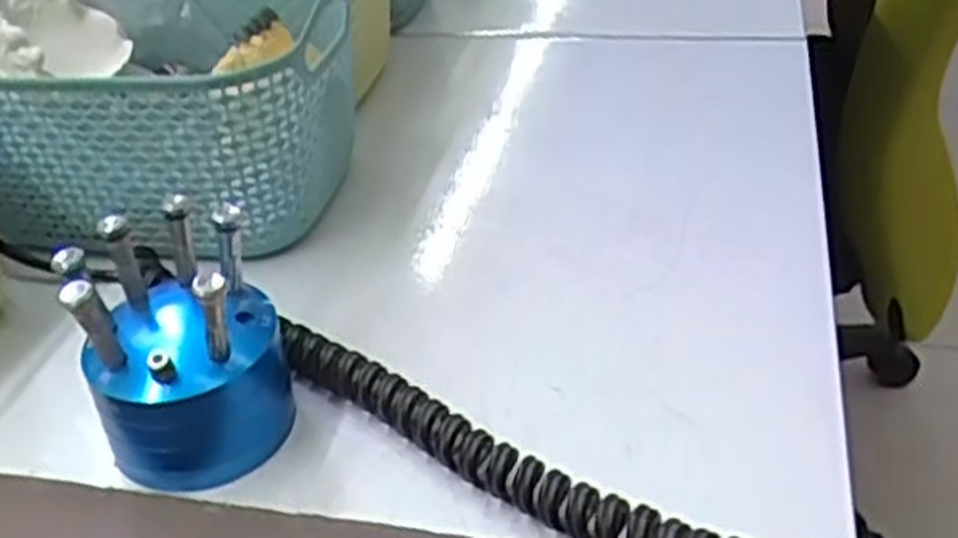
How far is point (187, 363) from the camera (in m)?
0.282
